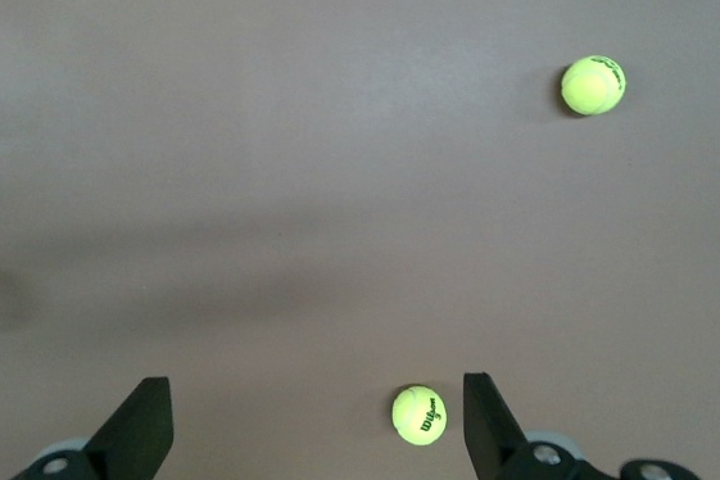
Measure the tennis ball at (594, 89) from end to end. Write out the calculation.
True size ~ 6.6 cm
Opposite edges: (594, 55), (594, 114)
Apparent size = 114 - 55 = 59 px
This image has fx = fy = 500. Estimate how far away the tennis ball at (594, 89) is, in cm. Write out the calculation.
Depth = focal length * true size / apparent size = 500 * 6.6 / 59 = 55.9 cm
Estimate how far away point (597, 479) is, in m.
0.104
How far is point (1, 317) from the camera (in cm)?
64.3
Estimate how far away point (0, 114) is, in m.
0.610
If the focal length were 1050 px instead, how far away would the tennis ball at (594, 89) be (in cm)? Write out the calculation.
Depth = focal length * true size / apparent size = 1050 * 6.6 / 59 = 117.5 cm
